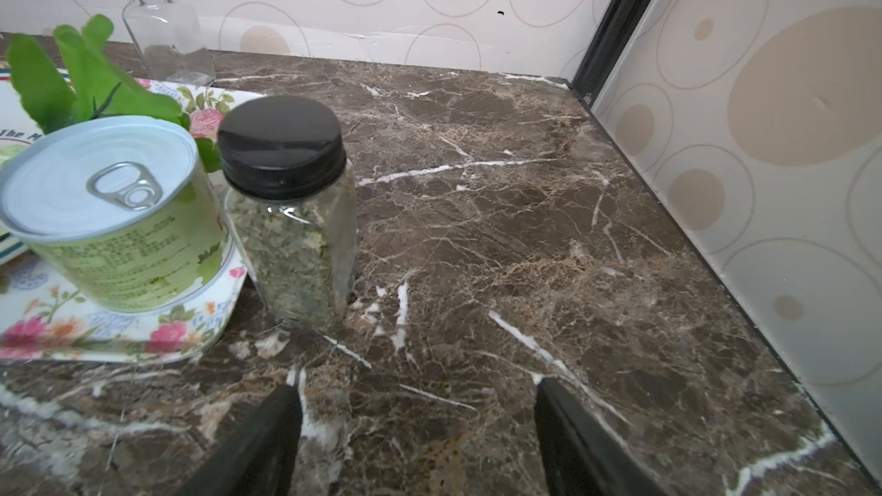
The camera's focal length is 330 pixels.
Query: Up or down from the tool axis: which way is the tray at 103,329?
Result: Down
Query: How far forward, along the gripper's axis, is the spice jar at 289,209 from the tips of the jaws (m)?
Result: 0.040 meters
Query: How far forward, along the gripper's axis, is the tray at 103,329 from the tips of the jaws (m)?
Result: 0.057 meters
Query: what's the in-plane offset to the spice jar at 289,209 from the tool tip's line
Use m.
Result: Left: 0.045 meters, up: 0.039 meters
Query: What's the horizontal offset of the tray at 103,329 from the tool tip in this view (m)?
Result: Left: 0.156 meters
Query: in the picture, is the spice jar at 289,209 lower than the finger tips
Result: No
